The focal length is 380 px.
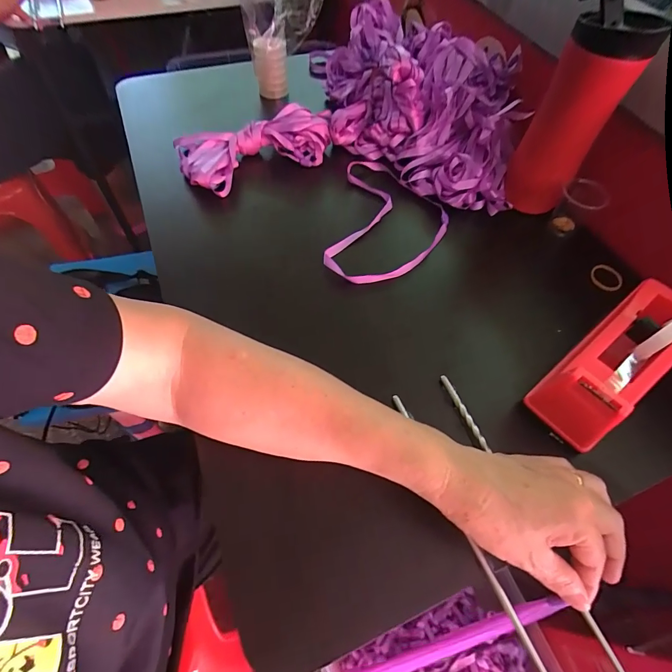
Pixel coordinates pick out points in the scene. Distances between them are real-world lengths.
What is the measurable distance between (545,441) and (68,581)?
366mm

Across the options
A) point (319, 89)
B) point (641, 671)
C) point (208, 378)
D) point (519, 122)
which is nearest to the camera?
point (208, 378)

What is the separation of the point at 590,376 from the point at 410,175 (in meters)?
0.341

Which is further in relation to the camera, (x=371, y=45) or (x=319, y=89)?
(x=319, y=89)

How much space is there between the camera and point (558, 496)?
23.6 centimetres

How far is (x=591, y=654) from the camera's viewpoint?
1.523 ft

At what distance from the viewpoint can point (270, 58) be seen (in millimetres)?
588

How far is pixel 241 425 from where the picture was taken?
0.889ft

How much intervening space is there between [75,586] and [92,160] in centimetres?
136.0

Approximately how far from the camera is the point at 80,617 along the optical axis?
0.233 metres

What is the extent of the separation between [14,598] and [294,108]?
547mm

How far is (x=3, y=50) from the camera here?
1.416 meters

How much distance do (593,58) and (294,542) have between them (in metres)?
0.512

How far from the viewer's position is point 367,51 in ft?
1.825

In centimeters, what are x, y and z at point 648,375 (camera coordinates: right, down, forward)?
(24.7, 3.1, 29.9)

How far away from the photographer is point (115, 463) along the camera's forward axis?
447 millimetres

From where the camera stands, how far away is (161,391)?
27.4cm

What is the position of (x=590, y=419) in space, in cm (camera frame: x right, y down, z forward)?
(19.2, 6.3, 28.5)

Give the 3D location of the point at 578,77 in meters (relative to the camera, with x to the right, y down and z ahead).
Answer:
(0.237, -0.253, 0.370)

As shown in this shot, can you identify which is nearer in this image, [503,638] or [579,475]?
[579,475]

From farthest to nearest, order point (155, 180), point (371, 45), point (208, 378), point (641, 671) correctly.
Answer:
point (155, 180) → point (371, 45) → point (641, 671) → point (208, 378)

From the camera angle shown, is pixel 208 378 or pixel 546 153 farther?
pixel 546 153

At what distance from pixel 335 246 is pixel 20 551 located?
0.353 metres
